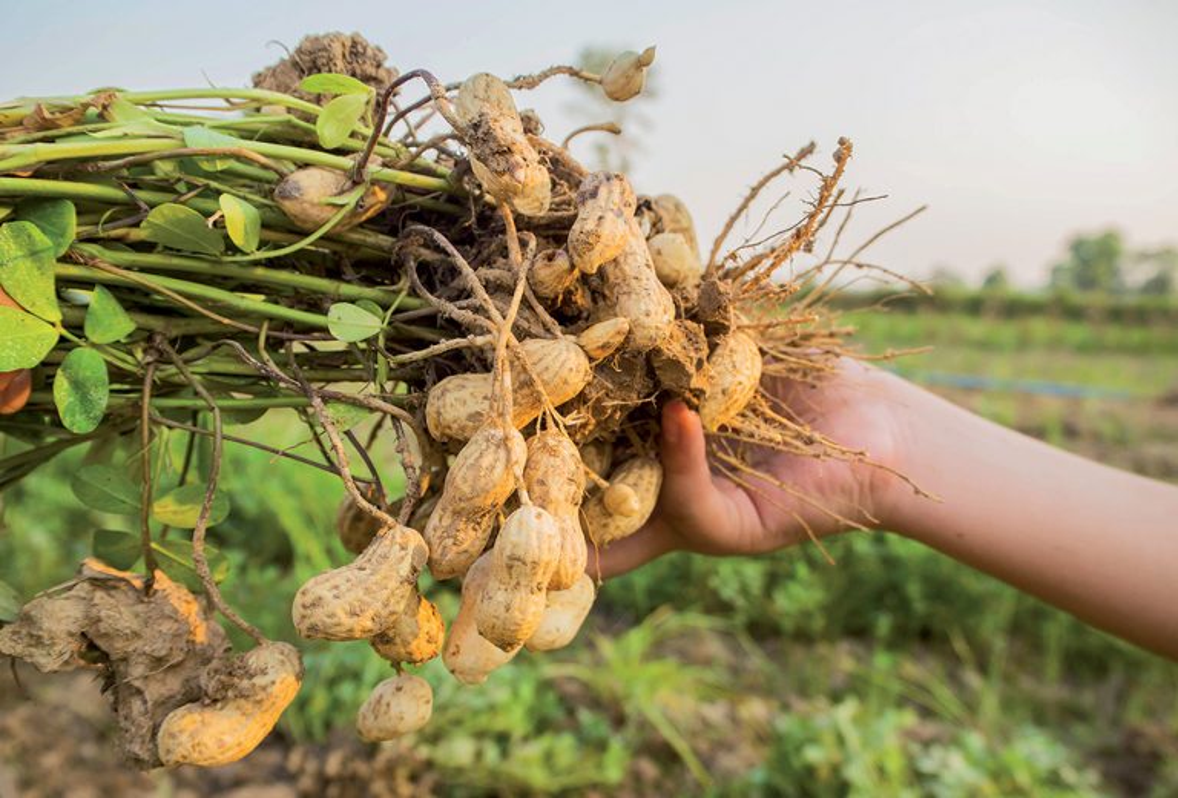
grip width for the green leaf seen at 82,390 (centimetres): 1.3
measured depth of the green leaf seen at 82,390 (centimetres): 30.6
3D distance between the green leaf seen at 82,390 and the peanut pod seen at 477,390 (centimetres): 9.5
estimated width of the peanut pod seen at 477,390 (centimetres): 1.7
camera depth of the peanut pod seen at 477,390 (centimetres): 30.2
